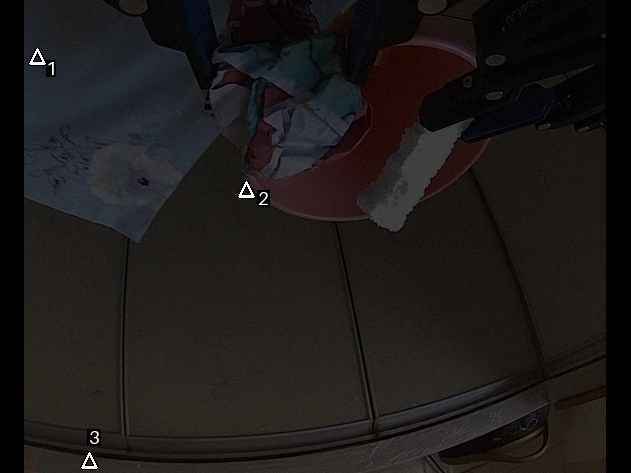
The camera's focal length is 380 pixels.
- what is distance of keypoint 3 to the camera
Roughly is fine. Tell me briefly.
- About 44 centimeters from the camera.
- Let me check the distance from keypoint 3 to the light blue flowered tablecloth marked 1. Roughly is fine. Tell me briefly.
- About 56 centimeters, straight-line.
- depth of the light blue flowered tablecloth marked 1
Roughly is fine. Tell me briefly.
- Close to 18 centimeters.
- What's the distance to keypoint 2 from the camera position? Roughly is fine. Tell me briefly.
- Roughly 75 centimeters from the viewpoint.
